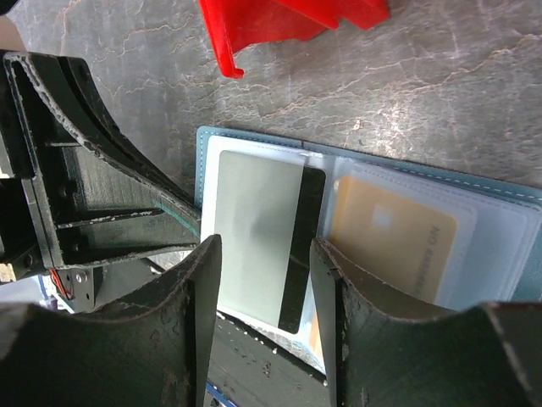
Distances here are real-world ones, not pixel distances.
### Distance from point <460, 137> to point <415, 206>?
29 mm

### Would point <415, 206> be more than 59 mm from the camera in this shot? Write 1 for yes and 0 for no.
1

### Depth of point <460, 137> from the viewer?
116 mm

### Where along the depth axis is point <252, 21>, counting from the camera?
105 mm

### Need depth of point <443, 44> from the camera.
114 mm

